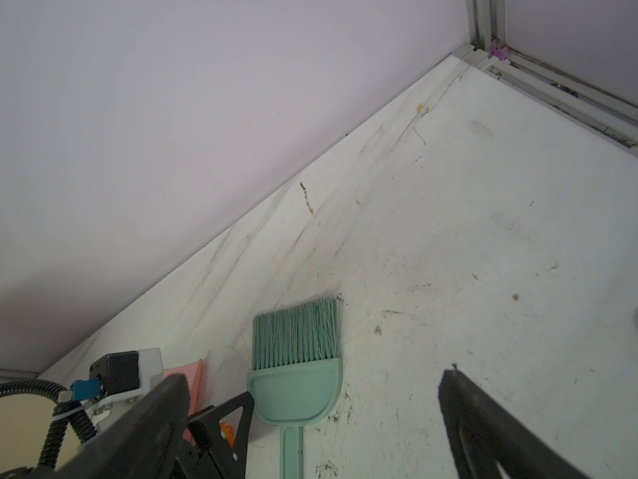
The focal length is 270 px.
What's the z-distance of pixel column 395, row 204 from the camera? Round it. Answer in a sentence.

The depth is 0.33 meters.

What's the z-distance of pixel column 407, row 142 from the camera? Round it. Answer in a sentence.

The depth is 0.36 meters.

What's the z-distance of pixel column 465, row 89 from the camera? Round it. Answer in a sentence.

The depth is 0.35 meters.

